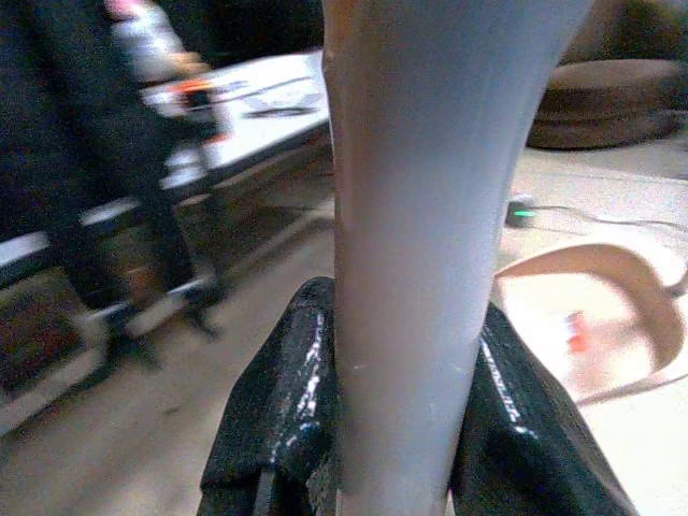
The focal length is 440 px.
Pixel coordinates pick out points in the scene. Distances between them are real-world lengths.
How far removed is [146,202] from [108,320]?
0.132 m

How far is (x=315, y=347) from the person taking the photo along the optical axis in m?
0.067

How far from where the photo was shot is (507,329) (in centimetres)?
6.5

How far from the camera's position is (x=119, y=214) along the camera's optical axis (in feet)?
1.500

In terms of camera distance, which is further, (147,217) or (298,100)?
(298,100)

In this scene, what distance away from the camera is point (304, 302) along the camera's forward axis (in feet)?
0.248

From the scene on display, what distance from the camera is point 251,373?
6.9 centimetres

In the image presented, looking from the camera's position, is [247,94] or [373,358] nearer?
[373,358]

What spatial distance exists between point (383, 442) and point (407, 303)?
2.3 cm

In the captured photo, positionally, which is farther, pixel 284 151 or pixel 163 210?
pixel 284 151

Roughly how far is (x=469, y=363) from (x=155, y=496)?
975 millimetres

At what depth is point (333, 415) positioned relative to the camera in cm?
6.4

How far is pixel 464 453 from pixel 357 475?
1.8 cm

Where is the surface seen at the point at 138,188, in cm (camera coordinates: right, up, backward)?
(-21.0, 6.9, -43.9)

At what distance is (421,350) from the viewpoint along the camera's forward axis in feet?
0.192

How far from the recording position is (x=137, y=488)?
858mm

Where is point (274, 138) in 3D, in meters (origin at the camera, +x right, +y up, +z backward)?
(-0.108, 0.177, -0.651)
